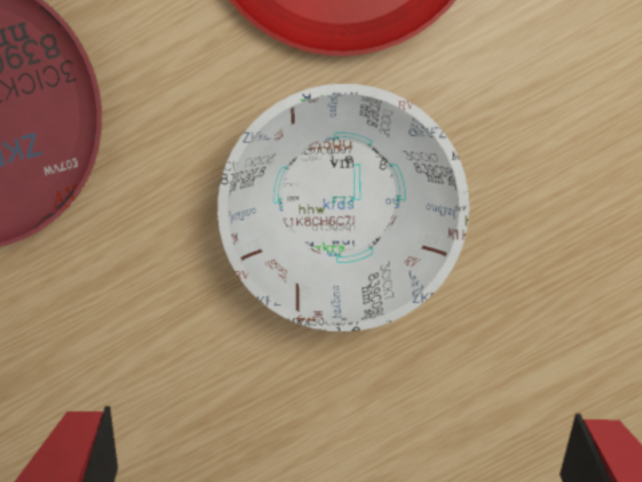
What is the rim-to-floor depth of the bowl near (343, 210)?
Around 46 millimetres.

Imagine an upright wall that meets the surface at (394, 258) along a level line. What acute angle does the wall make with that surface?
Around 33 deg.

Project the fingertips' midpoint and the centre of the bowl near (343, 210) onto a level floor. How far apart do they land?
Around 13 millimetres.

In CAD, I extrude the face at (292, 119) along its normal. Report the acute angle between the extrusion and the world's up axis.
Around 63 deg.

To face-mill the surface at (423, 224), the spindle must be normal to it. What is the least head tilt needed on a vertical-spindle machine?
Around 59 deg.

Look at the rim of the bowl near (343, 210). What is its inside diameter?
Around 114 millimetres.

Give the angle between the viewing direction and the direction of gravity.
Around 12 deg.

